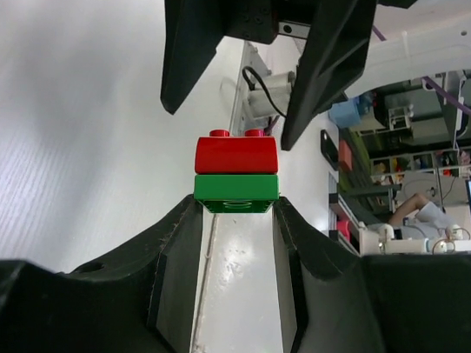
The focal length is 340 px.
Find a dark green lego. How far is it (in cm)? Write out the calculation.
Pixel: (237, 192)
Opposite edges: (194, 193), (278, 193)
Span in the image = 278 - 194 = 84 px
Actual span ~ 3.2 cm
Depth = focal length * actual span / span in the image = 340 * 3.2 / 84 = 13.0 cm
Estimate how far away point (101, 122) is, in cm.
31.0
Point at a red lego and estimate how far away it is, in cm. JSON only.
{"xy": [237, 155], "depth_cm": 13.5}
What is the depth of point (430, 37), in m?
0.43
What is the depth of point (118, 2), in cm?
34.9
